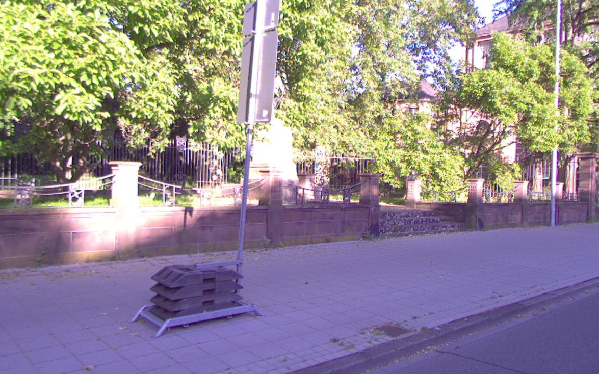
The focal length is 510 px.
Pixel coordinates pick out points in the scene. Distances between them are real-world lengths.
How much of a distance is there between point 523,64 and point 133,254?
15.9m

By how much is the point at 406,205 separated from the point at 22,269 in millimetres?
12645

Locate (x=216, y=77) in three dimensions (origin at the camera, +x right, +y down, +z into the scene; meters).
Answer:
(-1.32, -1.69, 8.05)

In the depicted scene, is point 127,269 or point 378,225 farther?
point 378,225

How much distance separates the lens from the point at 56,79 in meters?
5.80

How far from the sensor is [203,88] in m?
8.18

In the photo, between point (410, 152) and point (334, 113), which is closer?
point (410, 152)

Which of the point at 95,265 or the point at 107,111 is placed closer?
the point at 107,111

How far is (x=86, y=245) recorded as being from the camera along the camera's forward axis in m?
7.49

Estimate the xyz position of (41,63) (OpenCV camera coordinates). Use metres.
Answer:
(-2.94, -1.35, 5.71)

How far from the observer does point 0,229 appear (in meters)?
6.71

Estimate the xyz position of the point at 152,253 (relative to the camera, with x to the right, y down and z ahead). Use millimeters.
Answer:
(-2395, 1041, 8169)

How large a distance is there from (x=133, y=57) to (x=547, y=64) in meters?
17.9

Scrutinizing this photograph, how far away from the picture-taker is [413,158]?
63.0ft

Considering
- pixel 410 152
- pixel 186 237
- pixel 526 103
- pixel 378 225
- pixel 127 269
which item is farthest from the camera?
pixel 410 152

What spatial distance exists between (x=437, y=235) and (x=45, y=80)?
32.3ft

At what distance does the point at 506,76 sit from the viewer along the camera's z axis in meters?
18.1

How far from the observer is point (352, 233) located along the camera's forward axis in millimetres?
11396

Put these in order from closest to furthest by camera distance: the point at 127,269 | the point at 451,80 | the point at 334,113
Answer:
the point at 127,269 → the point at 451,80 → the point at 334,113

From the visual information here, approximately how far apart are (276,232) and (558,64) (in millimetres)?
13194

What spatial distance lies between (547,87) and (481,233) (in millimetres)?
8036

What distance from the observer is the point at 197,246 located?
876 centimetres

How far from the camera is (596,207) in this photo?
20986 mm
